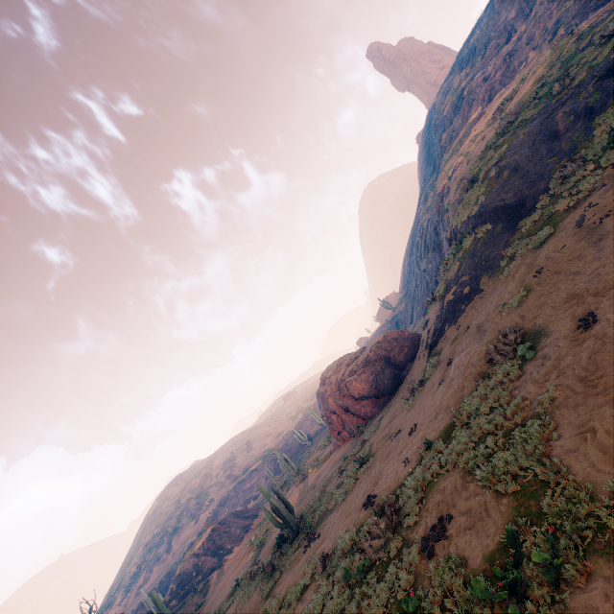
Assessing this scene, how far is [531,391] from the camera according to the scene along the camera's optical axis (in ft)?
23.2

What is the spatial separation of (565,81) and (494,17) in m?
40.3

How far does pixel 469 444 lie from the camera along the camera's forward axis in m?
7.43

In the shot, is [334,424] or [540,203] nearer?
[540,203]

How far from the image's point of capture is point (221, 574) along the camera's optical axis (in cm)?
2692

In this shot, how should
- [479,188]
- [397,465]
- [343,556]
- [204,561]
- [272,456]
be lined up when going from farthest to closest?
[272,456] > [204,561] > [479,188] > [397,465] > [343,556]

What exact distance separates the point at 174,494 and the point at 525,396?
292ft

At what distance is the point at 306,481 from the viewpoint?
2591cm

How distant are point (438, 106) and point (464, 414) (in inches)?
2510

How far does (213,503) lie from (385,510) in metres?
63.8

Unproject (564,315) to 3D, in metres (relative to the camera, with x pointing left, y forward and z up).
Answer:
(-6.94, 8.27, -0.22)

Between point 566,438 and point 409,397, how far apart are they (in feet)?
36.8

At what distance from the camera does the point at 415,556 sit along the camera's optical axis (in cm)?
601

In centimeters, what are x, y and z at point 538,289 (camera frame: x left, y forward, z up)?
(-793, 1051, 61)

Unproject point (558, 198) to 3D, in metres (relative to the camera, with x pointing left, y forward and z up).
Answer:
(-10.93, 13.33, 4.73)

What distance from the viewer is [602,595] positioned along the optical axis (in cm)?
317

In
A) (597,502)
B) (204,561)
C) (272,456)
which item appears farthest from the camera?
(272,456)

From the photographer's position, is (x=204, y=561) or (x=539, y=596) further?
(x=204, y=561)

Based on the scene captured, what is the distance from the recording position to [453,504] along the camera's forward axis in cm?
648

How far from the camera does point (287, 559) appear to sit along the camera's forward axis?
13.4 m

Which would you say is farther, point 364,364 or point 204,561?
point 204,561

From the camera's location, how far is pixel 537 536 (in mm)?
4004

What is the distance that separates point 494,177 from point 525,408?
16.5m
